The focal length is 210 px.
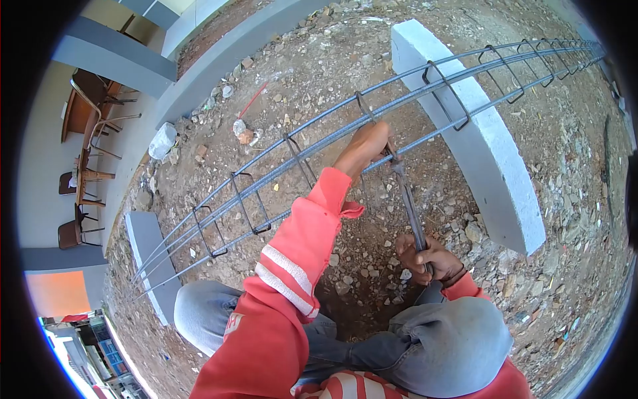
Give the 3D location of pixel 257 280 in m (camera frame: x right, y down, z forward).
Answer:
(-0.096, 0.102, 0.242)

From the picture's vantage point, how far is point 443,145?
19.60 inches

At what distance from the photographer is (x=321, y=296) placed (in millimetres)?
597

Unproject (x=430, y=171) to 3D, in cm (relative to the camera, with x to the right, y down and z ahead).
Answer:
(27.8, -8.3, 51.4)

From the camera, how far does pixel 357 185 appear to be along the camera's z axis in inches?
22.34

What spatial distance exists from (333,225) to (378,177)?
1.021 feet

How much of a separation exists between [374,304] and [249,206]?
0.528 meters

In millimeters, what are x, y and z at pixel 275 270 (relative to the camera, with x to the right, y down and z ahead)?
(-69, 88, 244)

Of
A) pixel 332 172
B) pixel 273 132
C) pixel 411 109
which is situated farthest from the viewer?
pixel 273 132

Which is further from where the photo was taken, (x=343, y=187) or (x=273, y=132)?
(x=273, y=132)

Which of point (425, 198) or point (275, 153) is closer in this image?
point (425, 198)

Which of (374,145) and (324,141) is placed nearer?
(374,145)

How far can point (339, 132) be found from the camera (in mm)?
352

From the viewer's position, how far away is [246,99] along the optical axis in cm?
70.0

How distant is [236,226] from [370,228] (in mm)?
490

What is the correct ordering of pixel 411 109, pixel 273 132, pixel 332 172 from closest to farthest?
pixel 332 172, pixel 411 109, pixel 273 132

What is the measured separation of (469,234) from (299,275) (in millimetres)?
479

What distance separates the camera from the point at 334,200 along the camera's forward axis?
0.298 m

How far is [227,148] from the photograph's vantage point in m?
0.717

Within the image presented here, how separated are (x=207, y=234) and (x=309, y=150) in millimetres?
643

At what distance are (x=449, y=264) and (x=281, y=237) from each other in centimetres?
31.6

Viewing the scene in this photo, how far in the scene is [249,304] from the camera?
22.3 centimetres

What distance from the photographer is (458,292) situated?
1.050ft
